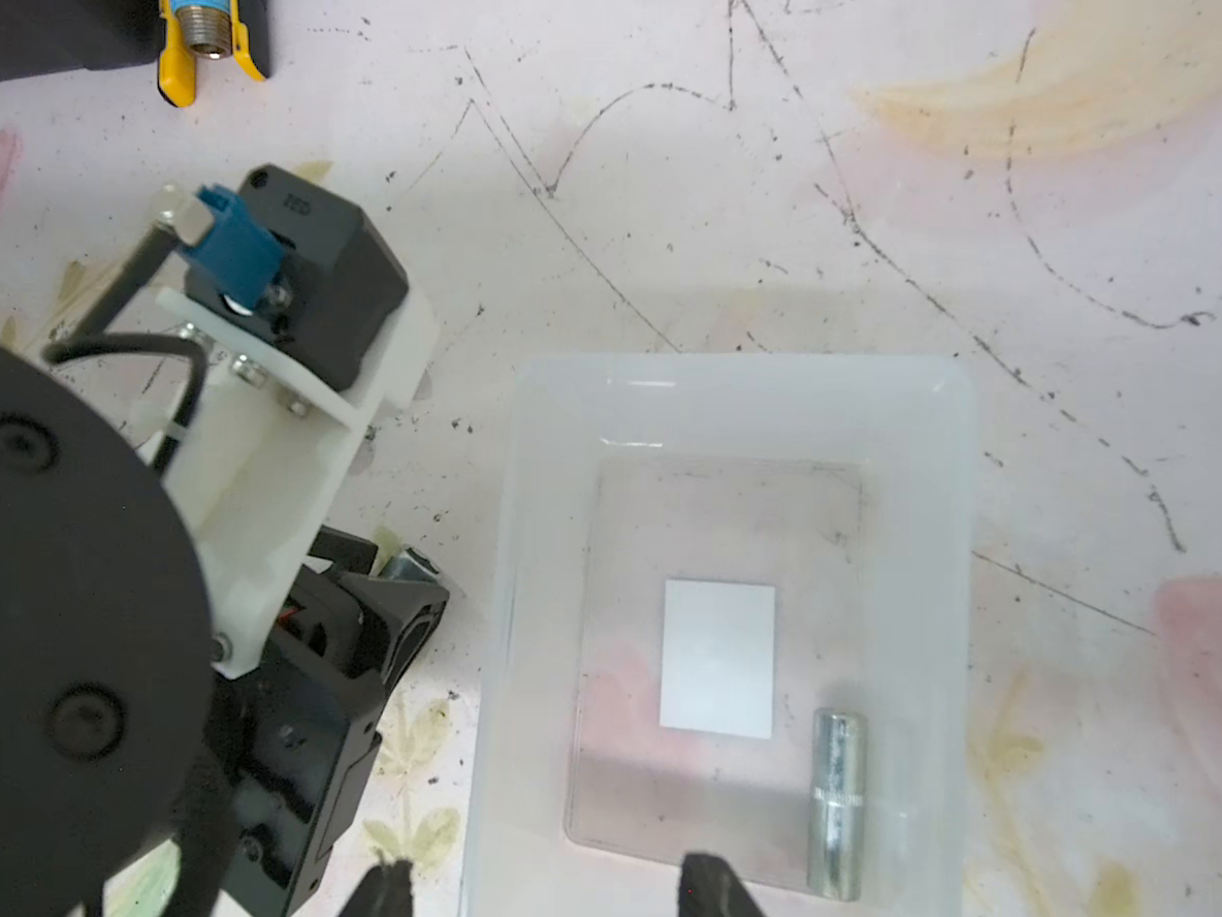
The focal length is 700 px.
(1) Across, is the white label seen at 718,657 bigger than 2 centimetres? (yes/no)
Solution: Yes.
(2) What depth does the camera see the white label seen at 718,657 at? Answer in centimeters. Number only.
Solution: 23.0
